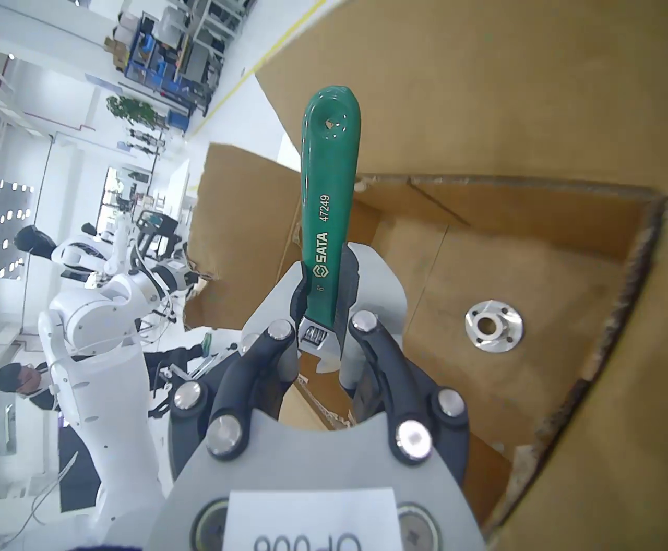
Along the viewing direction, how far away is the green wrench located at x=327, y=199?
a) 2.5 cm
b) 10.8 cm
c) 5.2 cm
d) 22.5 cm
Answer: b
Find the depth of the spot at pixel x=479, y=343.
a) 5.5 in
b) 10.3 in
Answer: b
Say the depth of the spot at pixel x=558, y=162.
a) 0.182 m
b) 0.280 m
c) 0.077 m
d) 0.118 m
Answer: d
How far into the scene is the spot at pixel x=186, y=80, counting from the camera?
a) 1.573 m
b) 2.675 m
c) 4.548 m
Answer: c
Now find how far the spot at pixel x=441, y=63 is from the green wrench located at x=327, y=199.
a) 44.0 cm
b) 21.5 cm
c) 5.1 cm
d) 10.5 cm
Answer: d
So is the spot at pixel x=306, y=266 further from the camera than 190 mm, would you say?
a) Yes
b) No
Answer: b
